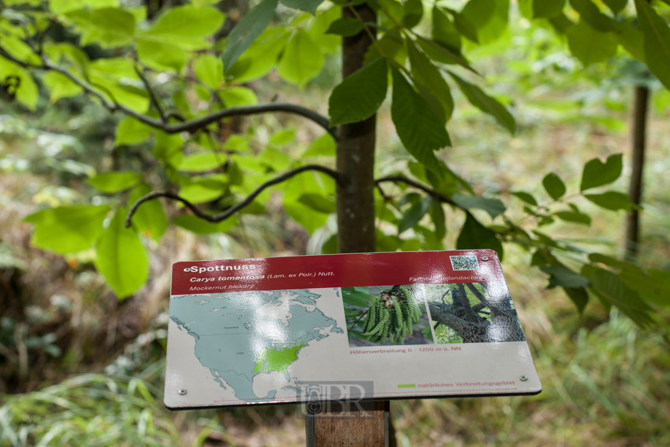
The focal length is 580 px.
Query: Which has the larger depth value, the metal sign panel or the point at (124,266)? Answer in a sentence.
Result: For the metal sign panel versus the point at (124,266), the deeper object is the point at (124,266).
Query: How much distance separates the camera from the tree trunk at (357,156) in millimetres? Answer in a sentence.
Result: The tree trunk at (357,156) has a depth from the camera of 651 mm.
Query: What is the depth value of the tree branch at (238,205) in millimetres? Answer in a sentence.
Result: The camera is separated from the tree branch at (238,205) by 617 mm.
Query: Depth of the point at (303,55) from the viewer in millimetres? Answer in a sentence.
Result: The point at (303,55) appears at a camera distance of 714 mm.
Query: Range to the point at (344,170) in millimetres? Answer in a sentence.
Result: The depth at the point at (344,170) is 662 mm.
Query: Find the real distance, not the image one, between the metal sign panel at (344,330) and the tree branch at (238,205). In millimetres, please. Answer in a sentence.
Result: Measured point to point, the metal sign panel at (344,330) and the tree branch at (238,205) are 210 mm apart.
